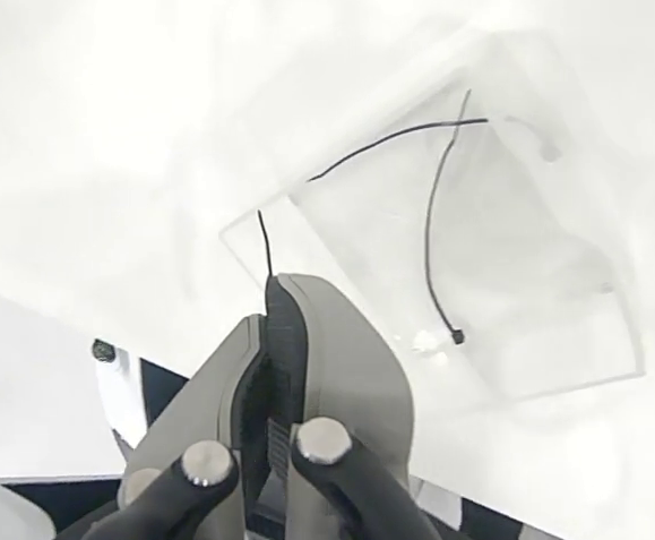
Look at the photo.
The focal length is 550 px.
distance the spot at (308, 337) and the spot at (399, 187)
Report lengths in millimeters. The distance is about 100 millimeters.
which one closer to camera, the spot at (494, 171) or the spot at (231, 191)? That would be the spot at (494, 171).
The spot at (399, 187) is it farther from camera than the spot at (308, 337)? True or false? True.
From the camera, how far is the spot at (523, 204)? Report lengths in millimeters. Approximately 177 millimeters.
